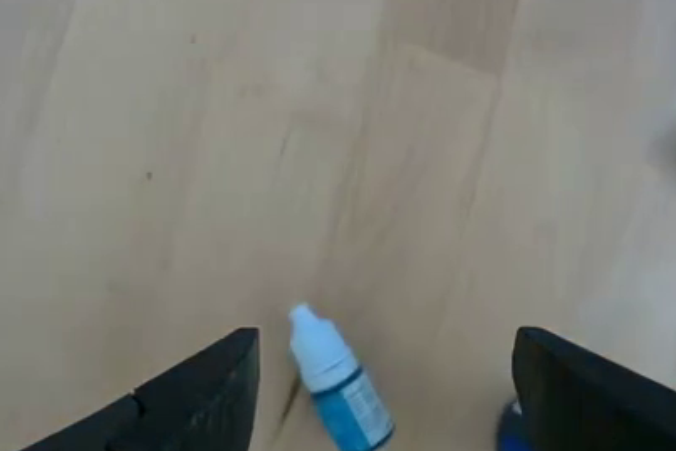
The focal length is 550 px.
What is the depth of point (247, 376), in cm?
9.7
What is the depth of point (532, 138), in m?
0.195
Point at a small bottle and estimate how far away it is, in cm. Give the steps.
Pixel: (353, 411)
Edge pixels: (295, 308), (373, 450)
Span in the image = sqrt((373 - 295)^2 + (450 - 308)^2) = 162 px
Real span: about 4.9 cm
Distance from the camera = focal length * real span / span in the image = 550 * 4.9 / 162 = 16.6 cm
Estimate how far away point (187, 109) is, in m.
0.171
